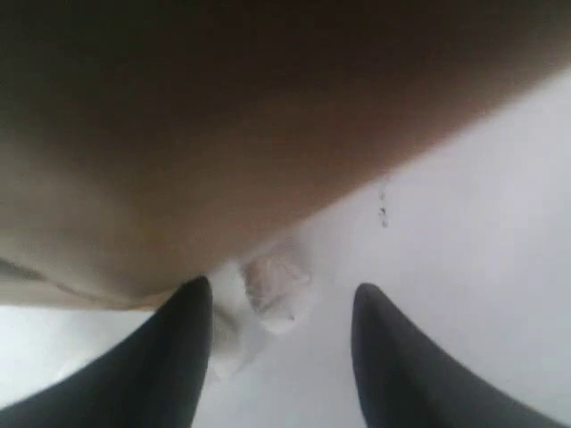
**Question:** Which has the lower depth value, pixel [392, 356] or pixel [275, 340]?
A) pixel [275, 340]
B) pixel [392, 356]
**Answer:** B) pixel [392, 356]

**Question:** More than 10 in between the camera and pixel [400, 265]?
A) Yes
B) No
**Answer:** B) No

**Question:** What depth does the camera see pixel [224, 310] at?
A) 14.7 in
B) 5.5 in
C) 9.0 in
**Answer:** B) 5.5 in

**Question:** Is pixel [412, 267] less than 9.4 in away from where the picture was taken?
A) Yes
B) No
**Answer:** A) Yes

